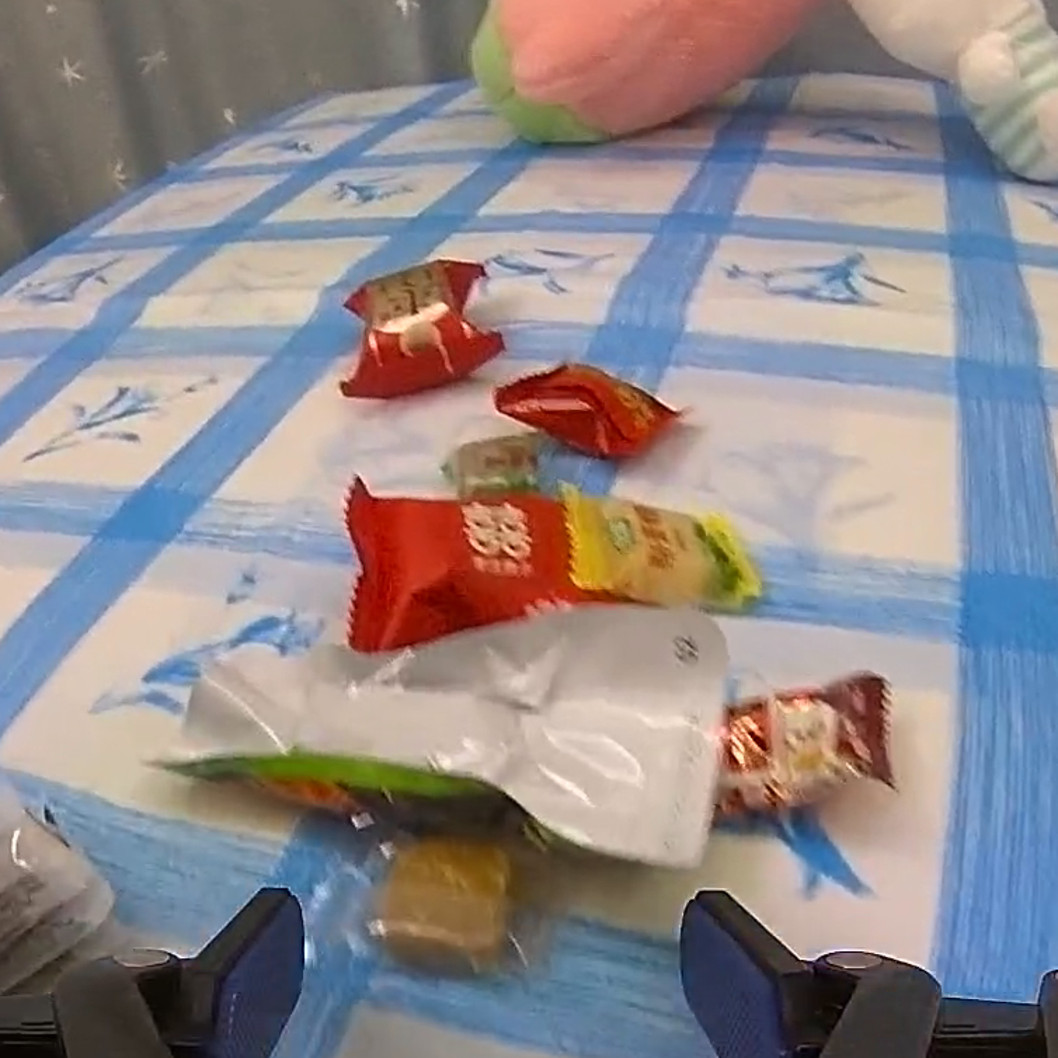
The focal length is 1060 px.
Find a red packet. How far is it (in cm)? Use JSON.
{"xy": [574, 402], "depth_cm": 28.0}
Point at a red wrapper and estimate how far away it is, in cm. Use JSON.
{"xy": [792, 744], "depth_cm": 17.6}
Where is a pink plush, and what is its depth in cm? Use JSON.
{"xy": [620, 16], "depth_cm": 42.0}
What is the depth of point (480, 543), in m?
0.217
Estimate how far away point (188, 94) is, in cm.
81.7
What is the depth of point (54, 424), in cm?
35.8
